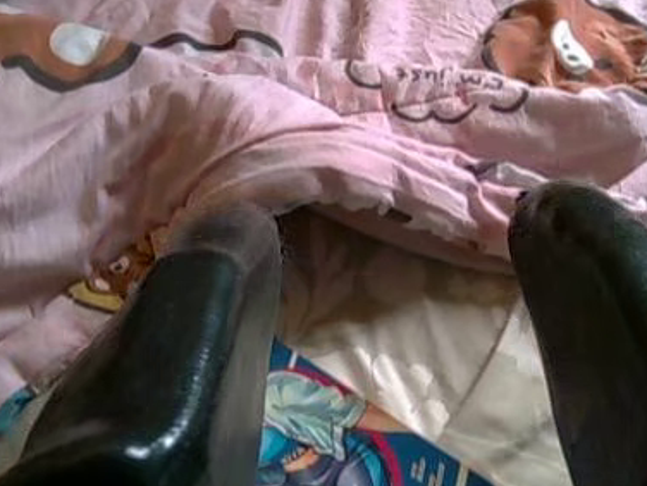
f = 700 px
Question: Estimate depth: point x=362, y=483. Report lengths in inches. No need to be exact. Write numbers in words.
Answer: Fourteen inches.

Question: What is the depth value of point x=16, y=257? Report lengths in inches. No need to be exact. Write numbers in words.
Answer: Sixteen inches.

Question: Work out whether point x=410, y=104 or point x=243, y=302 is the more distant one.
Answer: Point x=410, y=104.

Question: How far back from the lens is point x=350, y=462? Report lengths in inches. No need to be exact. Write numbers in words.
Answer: Fourteen inches.

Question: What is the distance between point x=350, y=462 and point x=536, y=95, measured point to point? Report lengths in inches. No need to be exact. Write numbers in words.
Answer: Eleven inches.

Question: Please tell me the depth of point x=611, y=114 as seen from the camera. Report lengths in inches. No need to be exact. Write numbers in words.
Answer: Nineteen inches.

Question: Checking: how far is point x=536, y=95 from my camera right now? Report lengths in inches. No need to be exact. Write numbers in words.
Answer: Nineteen inches.

